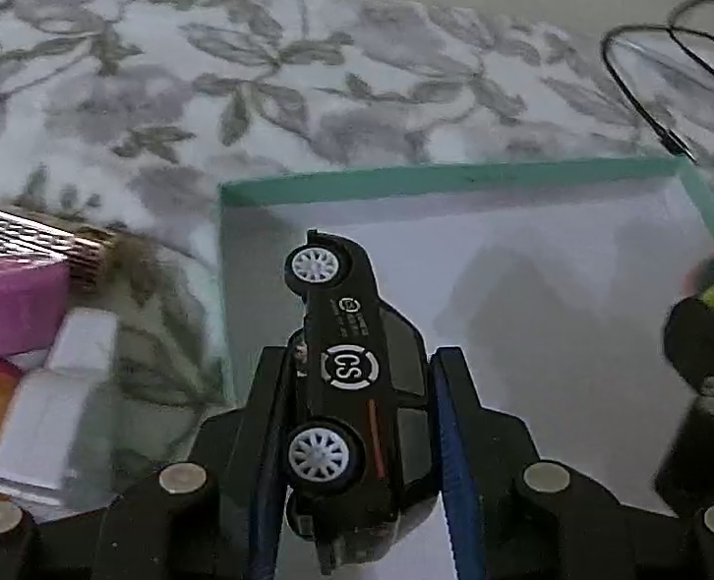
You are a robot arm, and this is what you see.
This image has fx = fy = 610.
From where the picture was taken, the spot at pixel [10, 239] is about 8.1 inches away.
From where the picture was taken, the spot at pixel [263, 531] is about 3.1 inches away.
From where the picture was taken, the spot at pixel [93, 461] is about 6.2 inches away.
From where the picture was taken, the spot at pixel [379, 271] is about 9.4 inches away.
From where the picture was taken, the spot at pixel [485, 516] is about 3.1 inches away.
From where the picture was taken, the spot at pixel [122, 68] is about 11.1 inches away.
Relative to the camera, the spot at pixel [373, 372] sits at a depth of 4.3 inches.
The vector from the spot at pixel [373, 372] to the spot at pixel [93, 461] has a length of 3.9 inches.
